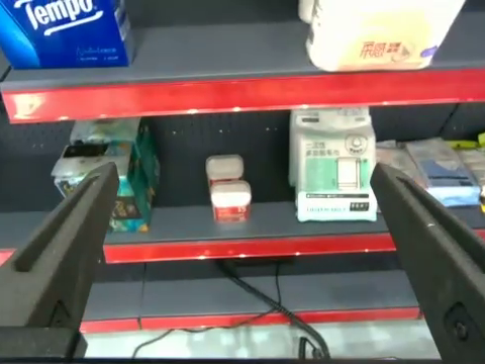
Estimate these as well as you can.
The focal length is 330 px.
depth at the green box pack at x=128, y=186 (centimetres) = 58.6
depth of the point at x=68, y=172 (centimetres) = 55.9
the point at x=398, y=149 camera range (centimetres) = 83.7
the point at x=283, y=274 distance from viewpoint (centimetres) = 101.9
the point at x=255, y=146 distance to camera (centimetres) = 85.1
